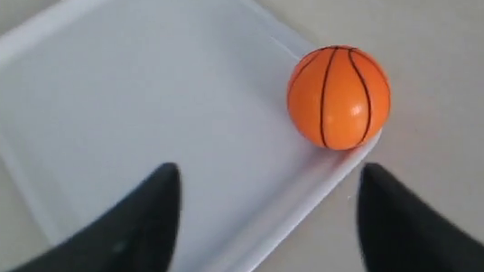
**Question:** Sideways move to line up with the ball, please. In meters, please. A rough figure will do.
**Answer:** 0.03 right

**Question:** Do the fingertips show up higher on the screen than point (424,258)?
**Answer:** yes

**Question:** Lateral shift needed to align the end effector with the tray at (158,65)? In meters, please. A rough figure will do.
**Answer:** 0.08 left

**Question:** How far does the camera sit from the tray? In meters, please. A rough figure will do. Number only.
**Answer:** 0.32

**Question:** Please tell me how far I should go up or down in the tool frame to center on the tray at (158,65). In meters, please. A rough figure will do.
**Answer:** 0.03 down

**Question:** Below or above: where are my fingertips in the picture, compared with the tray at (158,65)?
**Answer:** below

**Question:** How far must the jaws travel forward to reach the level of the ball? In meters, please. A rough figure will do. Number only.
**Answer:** 0.10

